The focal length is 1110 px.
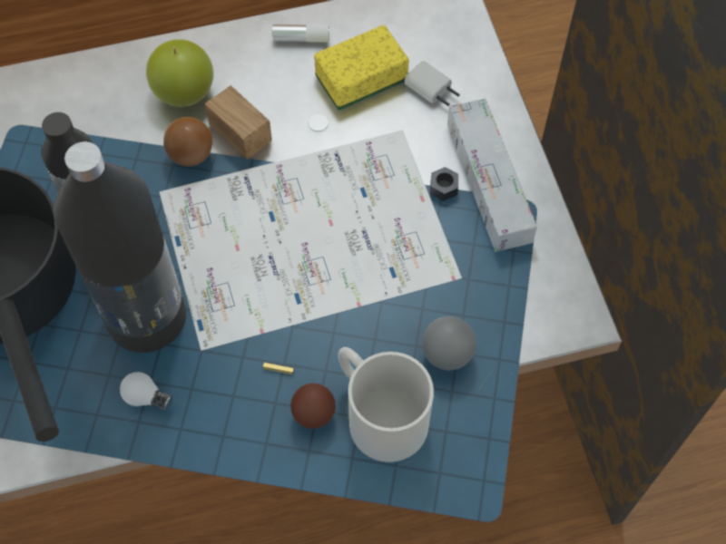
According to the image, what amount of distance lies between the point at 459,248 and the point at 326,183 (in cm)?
17.5

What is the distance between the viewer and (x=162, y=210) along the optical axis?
1.278 metres

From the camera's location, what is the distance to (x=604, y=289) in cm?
173.7

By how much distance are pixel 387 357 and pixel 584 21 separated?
2.288 ft

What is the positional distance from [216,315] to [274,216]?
13.9 cm

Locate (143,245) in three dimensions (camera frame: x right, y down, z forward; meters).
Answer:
(-0.201, -0.025, 1.022)

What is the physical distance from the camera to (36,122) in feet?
4.387

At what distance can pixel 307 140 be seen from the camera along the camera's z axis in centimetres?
132.5

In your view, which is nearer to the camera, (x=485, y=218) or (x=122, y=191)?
(x=122, y=191)

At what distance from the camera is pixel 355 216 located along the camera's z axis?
4.180ft

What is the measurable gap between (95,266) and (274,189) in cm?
31.7

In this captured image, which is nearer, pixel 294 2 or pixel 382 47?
pixel 382 47

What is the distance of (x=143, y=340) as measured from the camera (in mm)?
1167

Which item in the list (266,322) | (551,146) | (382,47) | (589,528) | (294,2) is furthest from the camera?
(589,528)

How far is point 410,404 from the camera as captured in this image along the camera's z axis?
1162 mm

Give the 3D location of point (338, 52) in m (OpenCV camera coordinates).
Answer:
(-0.030, -0.264, 1.336)

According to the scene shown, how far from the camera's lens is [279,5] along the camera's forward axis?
1708 mm
